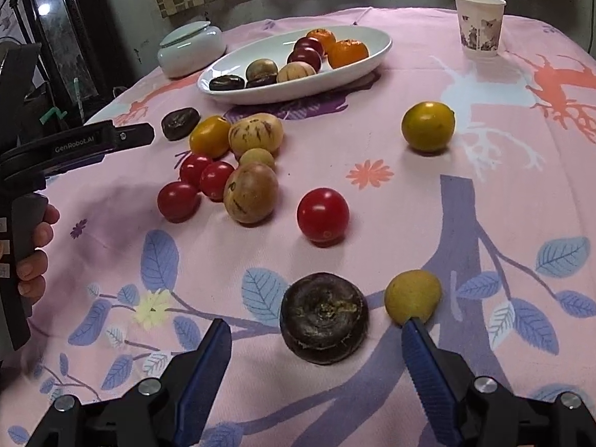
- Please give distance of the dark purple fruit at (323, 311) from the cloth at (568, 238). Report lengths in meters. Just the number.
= 0.154
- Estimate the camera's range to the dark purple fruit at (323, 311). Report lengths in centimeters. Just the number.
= 13.9
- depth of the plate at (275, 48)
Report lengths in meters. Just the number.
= 0.427
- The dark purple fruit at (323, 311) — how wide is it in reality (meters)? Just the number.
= 0.041
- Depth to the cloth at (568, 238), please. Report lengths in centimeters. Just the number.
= 14.8
